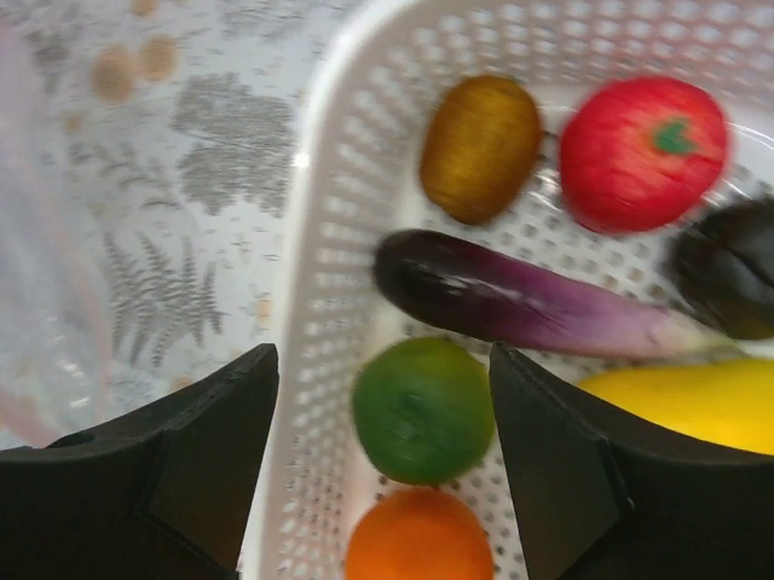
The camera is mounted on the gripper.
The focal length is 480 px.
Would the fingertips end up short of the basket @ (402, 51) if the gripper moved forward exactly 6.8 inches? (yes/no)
No
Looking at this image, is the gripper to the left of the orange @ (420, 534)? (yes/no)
Yes
